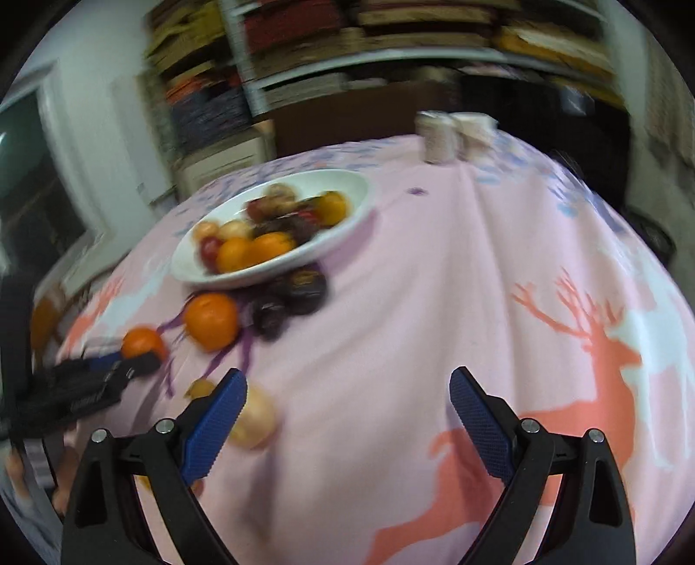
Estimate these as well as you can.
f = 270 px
Prompt: More than 2000 mm between the camera and point (188, 167)? (Y/N)
Response: N.

Prompt: Checking: how far is point (412, 280) from my camera right now in mm? No need to be exact. Digits only.
Response: 212

Prompt: I'd like the distance from the camera to point (152, 167). Report lengths in mm. No need to be exact. Digits only.
Response: 1077

